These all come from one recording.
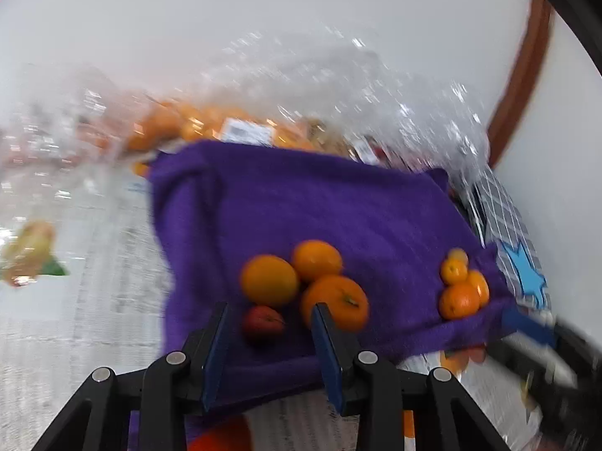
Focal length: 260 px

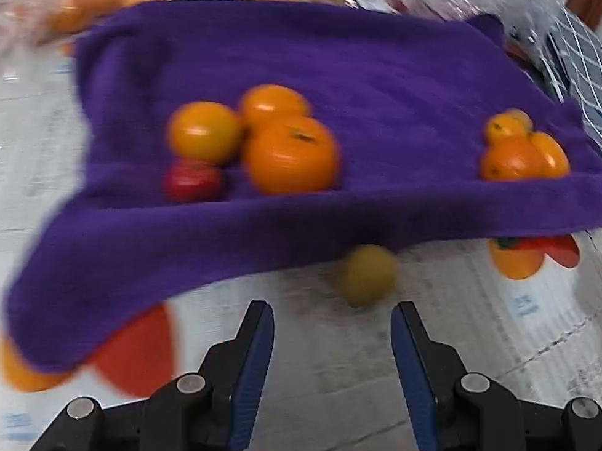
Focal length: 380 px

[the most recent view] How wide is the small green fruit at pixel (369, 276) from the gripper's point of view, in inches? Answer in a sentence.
The small green fruit at pixel (369, 276) measures 0.9 in across.
